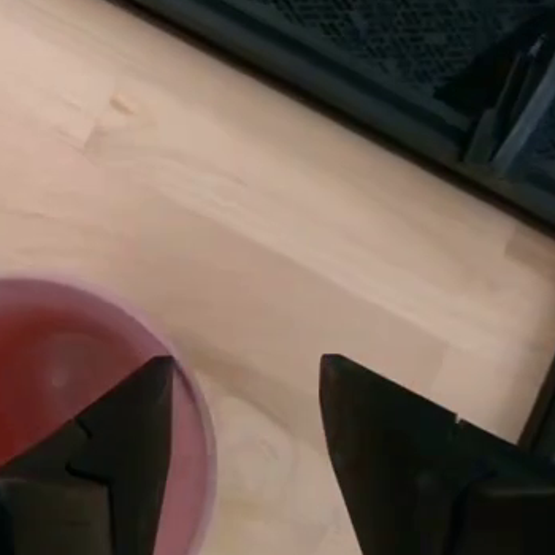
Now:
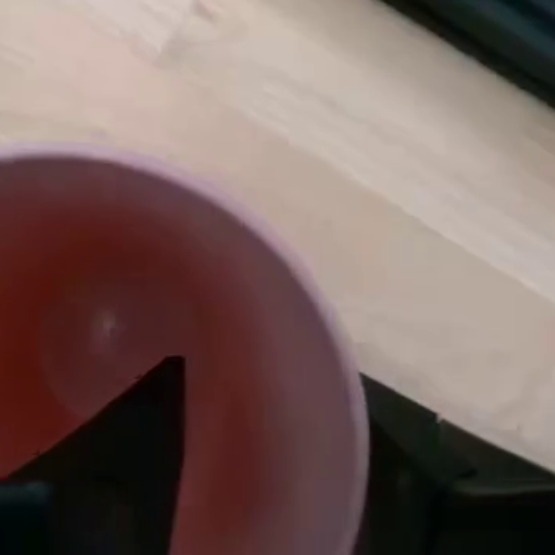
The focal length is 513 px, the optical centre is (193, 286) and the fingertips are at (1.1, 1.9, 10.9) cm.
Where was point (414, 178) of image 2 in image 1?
[304, 234]
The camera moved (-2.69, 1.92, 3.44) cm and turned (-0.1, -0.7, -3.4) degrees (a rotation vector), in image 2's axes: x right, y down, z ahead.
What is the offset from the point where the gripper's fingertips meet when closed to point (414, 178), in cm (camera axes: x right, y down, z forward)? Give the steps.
In image 1: (304, 234)
Lens distortion: small
Without the rotation = (304, 234) rotated by (0.1, 0.7, 3.4) degrees = (314, 240)
Parallax in x = 314 - 414 = -100 px
Pixels from centre = 314 - 193 = 121 px
Depth = (focal length · move right - pixels from centre · move ahead) / parallax = (513 · (-2.69) - 121 · 3.44) / (-100) = (-1379.97 - 416.24) / (-100) = -1796.21 / (-100) = 18.0 cm
Right of the camera = (x - centre x) · depth / focal length = (414 - 193) · 18.0 / 513 = 7.8 cm
Down from the camera = (y - centre y) · depth / focal length = (178 - 286) · 18.0 / 513 = -3.8 cm
From the fingertips = (right, down, depth) - fingertips = (7.8, -3.8, 18.0) - (1.1, 1.9, 10.9) = (6.7, -5.7, 7.1) cm
Between the fingers? no
